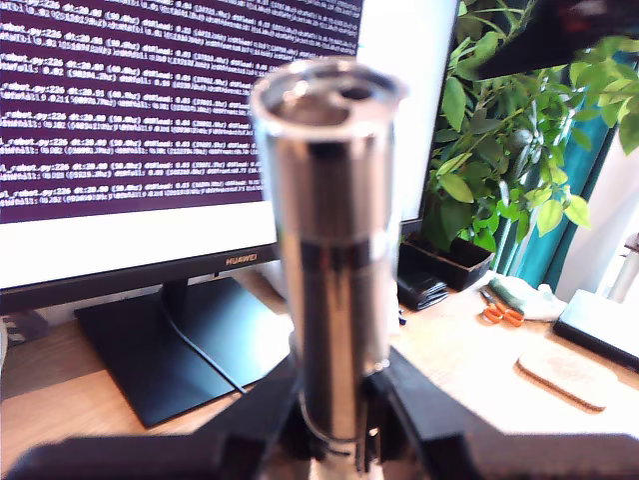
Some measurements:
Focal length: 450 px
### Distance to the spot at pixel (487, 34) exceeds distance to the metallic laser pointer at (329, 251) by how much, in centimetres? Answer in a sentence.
The difference in camera distance, the spot at pixel (487, 34) minus the metallic laser pointer at (329, 251), is 59.3 cm.

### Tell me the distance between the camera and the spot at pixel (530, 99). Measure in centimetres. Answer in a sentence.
In camera coordinates, the spot at pixel (530, 99) has a depth of 64.4 cm.

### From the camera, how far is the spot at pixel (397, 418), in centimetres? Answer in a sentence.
The distance between the lens and the spot at pixel (397, 418) is 8.8 cm.

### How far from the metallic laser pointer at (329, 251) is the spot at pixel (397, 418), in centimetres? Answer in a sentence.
The distance separating the spot at pixel (397, 418) and the metallic laser pointer at (329, 251) is roughly 4.2 cm.

